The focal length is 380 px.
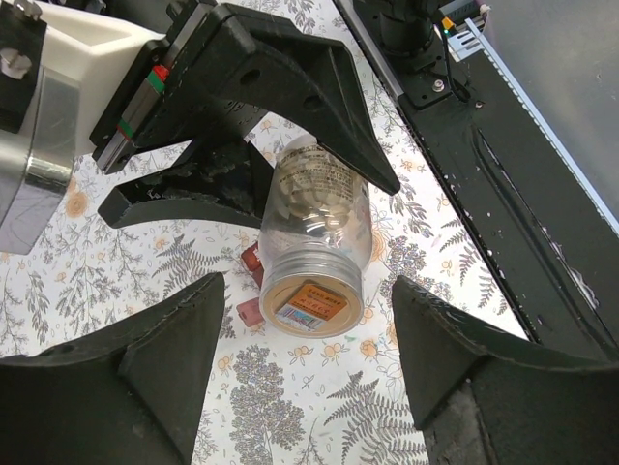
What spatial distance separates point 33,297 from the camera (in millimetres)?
538

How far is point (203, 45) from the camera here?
0.11m

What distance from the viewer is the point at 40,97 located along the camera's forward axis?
0.09 m

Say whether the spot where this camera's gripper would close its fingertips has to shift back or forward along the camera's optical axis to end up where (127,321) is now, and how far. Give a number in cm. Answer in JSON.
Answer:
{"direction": "back", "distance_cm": 5.3}

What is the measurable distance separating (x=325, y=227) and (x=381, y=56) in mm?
429

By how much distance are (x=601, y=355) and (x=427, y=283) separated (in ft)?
0.58

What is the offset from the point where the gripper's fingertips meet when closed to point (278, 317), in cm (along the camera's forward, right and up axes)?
(0.3, -1.1, -1.4)

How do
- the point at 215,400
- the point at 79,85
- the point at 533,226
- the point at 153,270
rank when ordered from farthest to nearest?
the point at 153,270
the point at 215,400
the point at 533,226
the point at 79,85

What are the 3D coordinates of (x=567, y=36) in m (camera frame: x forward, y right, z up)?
(0.447, 0.307, 0.239)

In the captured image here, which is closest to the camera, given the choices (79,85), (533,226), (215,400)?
(79,85)

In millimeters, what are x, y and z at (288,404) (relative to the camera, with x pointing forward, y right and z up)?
(424, -25, -190)

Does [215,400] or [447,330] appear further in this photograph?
[215,400]

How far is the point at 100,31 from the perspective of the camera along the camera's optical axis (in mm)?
109

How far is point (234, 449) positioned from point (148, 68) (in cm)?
42.5

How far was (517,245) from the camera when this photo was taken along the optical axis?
0.41m

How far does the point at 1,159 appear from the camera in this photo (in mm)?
82

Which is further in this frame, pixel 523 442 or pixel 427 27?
pixel 427 27

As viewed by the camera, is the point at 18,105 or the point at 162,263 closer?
the point at 18,105

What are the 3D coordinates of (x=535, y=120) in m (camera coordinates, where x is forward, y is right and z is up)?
(0.432, 0.259, 0.133)

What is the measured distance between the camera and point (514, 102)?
44.2 centimetres

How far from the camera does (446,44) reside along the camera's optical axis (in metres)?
0.47

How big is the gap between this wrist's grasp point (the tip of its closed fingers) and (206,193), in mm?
69

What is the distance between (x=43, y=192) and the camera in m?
0.09

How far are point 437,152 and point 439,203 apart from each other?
2.52 inches

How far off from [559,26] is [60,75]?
1.808ft

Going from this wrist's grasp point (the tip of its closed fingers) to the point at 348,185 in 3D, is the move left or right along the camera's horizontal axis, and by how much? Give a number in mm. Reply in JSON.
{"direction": "right", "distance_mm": 18}

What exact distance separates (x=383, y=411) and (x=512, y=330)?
0.16m
